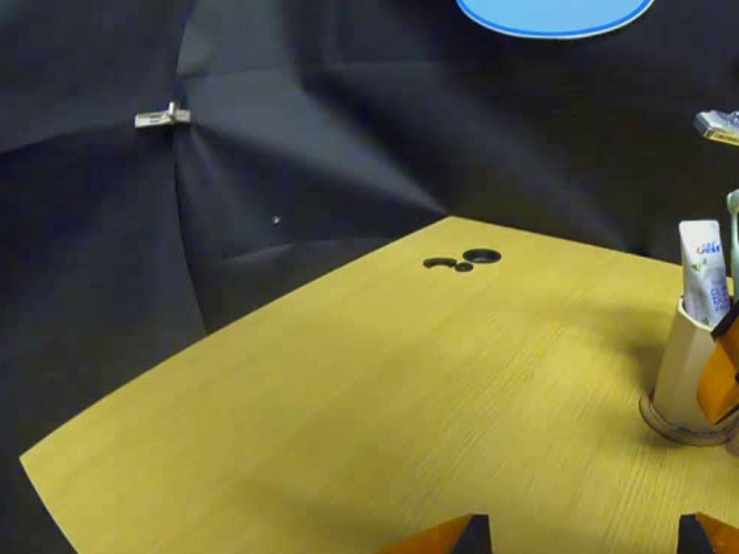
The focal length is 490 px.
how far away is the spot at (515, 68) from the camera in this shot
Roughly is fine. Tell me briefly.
Maybe 57 cm.
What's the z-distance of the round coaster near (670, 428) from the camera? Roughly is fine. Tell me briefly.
28 cm.
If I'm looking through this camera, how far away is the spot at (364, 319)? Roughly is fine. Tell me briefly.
Approximately 50 cm.
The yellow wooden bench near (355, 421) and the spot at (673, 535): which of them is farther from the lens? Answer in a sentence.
It would be the yellow wooden bench near (355, 421).
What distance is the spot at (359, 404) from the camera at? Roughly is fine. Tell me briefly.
37 cm or so.
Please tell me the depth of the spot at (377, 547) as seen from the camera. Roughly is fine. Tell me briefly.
Roughly 24 cm.
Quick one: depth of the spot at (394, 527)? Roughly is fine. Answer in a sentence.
It's about 25 cm away.
